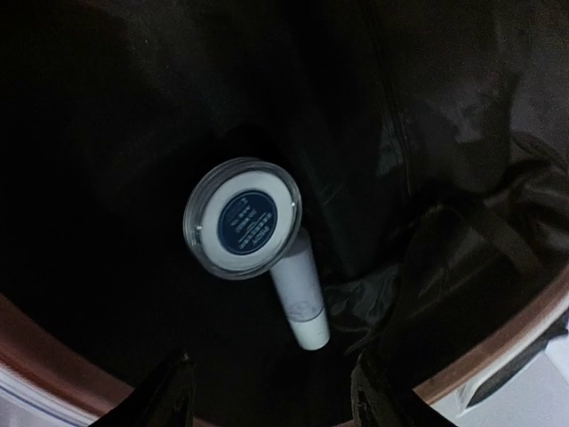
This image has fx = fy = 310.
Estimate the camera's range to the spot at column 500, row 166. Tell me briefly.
Maybe 207 mm.

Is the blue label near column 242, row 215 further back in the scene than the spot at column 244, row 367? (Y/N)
N.

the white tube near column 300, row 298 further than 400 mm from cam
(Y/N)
N.

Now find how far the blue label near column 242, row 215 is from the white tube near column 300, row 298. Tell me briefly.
Approximately 88 mm.

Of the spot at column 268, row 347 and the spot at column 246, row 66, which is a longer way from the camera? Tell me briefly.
the spot at column 268, row 347

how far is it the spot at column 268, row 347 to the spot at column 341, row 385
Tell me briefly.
Best guess: 78 mm.

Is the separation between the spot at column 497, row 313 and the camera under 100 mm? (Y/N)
N.

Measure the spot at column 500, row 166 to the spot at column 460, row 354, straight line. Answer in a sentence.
They're about 162 mm apart.

